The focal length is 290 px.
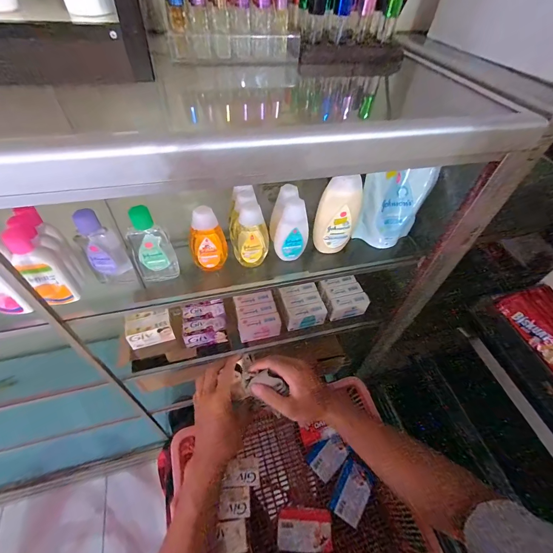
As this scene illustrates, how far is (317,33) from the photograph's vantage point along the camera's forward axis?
17.08 inches

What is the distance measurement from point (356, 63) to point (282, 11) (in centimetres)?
14.3

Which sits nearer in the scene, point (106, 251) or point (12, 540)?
point (106, 251)

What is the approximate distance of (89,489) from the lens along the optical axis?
94.5cm

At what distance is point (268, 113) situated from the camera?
497mm

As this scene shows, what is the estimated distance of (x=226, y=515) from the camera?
0.402 metres

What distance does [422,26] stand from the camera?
65.3cm

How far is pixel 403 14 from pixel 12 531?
70.52 inches

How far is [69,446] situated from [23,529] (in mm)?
242

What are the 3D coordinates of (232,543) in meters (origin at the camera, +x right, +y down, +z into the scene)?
(-0.059, 0.356, 0.386)

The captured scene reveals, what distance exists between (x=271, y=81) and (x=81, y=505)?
1.288 meters

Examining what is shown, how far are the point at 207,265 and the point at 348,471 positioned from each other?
0.427m

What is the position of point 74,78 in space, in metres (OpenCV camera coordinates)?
(-0.334, -0.328, 0.479)

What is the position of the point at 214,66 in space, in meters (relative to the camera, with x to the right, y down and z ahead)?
(-0.091, -0.310, 0.427)

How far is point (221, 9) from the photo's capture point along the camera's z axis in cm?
38.3

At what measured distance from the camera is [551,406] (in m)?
0.530

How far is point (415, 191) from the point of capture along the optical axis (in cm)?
50.2

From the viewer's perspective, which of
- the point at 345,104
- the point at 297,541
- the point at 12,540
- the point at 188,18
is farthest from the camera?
the point at 12,540

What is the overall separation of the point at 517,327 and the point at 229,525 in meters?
0.607

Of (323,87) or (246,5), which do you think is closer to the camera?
(246,5)

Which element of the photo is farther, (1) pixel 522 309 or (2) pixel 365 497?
(1) pixel 522 309

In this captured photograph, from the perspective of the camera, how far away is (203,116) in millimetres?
474

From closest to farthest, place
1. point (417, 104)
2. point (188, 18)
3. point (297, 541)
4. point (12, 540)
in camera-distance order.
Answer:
point (188, 18), point (297, 541), point (417, 104), point (12, 540)
